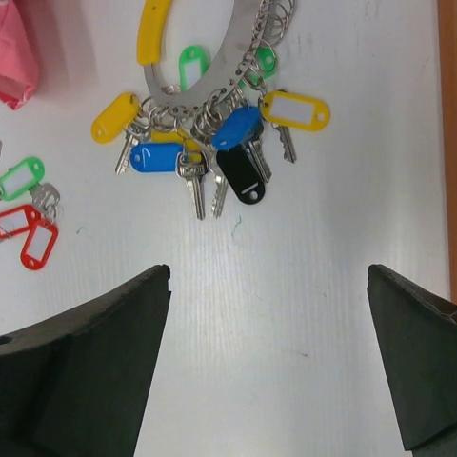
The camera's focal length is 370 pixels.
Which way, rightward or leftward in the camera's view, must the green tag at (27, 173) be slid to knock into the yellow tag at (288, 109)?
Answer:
Rightward
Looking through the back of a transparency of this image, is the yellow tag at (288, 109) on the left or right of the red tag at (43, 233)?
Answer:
Left
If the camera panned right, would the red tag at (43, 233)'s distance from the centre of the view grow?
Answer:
Yes
